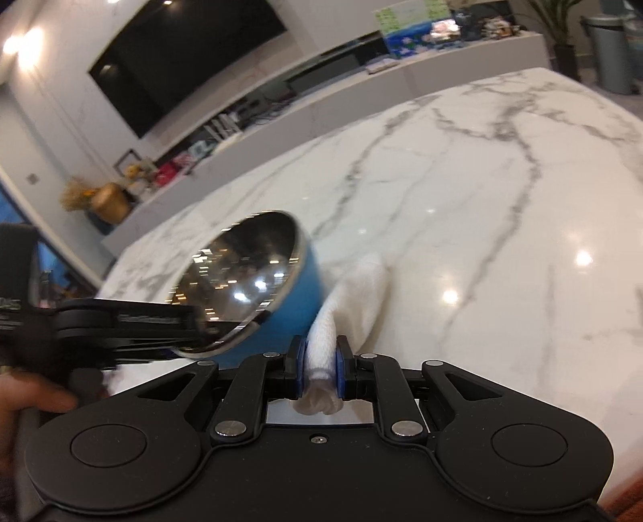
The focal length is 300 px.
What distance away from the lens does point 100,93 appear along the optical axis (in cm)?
138.9

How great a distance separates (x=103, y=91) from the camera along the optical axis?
4.304 ft

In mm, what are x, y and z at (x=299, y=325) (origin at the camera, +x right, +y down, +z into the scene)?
(-10, 28, 151)

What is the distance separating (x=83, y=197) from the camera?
1.917m

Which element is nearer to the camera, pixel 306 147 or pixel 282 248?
pixel 282 248

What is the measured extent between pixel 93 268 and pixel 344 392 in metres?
2.984

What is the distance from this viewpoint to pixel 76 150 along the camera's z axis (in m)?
1.732

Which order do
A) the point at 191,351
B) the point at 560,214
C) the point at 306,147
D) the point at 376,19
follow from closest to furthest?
the point at 191,351
the point at 560,214
the point at 306,147
the point at 376,19

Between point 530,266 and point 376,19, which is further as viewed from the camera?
point 376,19

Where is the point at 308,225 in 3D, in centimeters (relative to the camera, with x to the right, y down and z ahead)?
(-1.2, -4.9, 33.1)

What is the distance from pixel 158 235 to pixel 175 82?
126.8cm

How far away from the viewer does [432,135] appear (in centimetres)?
34.0

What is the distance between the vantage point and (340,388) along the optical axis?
0.096 m

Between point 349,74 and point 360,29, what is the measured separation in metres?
0.266

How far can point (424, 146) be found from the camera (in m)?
0.329

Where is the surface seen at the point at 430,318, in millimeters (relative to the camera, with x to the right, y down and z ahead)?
(72, 32, 184)

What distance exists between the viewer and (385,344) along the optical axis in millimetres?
189

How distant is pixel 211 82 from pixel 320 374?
1.817 metres

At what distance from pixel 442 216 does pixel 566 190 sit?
4.64 inches

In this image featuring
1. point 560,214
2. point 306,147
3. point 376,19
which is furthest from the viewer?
point 376,19

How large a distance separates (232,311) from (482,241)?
19.5 centimetres

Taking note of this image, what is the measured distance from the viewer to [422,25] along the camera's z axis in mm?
1050
